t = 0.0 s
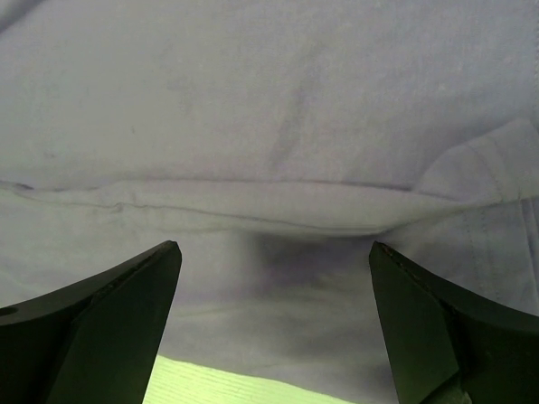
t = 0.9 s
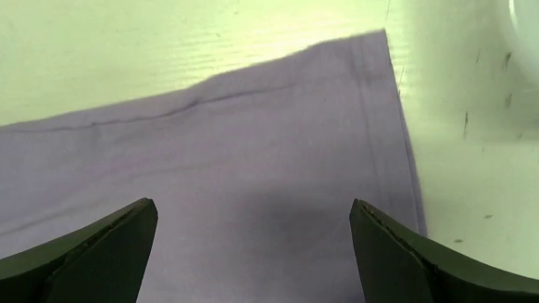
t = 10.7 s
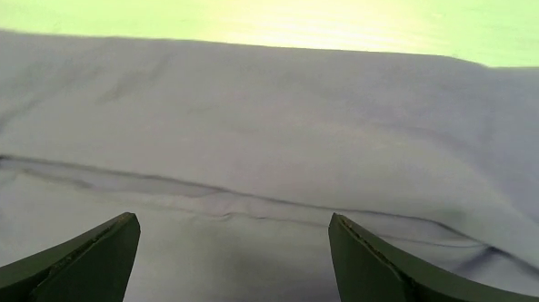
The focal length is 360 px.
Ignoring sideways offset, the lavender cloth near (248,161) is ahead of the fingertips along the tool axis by 3 inches.
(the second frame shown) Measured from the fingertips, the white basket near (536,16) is 7 inches away.
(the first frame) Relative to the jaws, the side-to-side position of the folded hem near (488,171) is 3 inches to the right.
